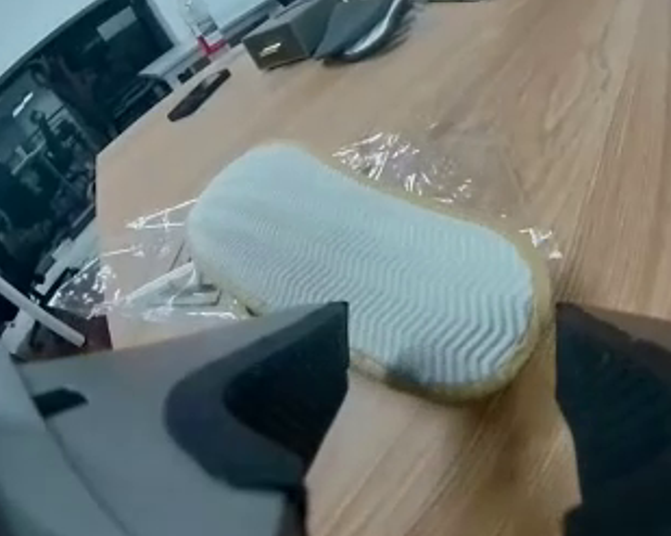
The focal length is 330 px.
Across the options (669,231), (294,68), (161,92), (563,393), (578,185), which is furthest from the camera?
(161,92)

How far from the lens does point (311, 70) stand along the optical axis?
421mm

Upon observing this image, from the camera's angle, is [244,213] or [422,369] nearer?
[422,369]

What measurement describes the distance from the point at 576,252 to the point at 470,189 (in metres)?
0.075

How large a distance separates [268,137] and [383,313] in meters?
0.282

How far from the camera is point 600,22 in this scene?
0.607ft

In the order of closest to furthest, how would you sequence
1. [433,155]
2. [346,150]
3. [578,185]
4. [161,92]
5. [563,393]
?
[563,393]
[578,185]
[433,155]
[346,150]
[161,92]

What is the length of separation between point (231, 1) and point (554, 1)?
278.2 centimetres

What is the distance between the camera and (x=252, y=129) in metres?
0.389

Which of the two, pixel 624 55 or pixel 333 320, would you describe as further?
pixel 624 55

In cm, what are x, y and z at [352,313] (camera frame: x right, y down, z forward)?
(0.7, 2.0, 14.9)

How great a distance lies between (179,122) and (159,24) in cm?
241.2

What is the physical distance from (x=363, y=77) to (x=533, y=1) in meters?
0.244

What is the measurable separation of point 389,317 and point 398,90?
0.793ft

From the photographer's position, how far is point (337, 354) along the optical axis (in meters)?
0.103

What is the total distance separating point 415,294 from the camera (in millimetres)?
137

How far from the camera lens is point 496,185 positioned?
17.3cm

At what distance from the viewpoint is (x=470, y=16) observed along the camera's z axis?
30.5 cm

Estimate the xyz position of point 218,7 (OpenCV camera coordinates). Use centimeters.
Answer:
(-108.1, -191.3, 212.2)

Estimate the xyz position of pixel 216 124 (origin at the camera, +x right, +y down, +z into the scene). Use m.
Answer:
(-0.188, -0.199, 0.472)

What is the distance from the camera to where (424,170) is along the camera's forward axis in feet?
0.688

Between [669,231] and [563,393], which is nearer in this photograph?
[563,393]

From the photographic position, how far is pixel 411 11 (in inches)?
15.59
